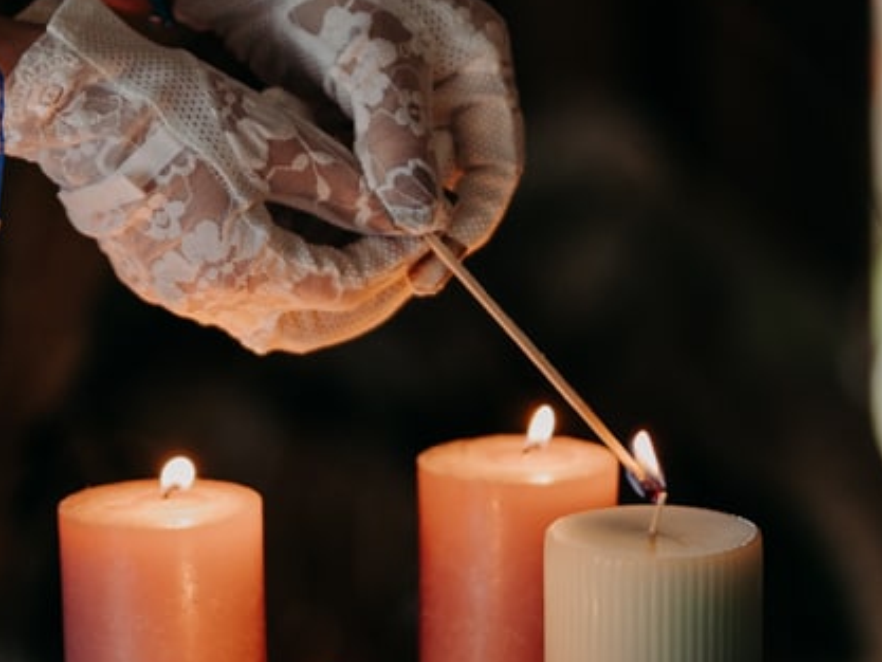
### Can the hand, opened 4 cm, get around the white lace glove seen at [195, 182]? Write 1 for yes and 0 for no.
0

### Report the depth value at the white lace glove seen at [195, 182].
approx. 116.8 cm

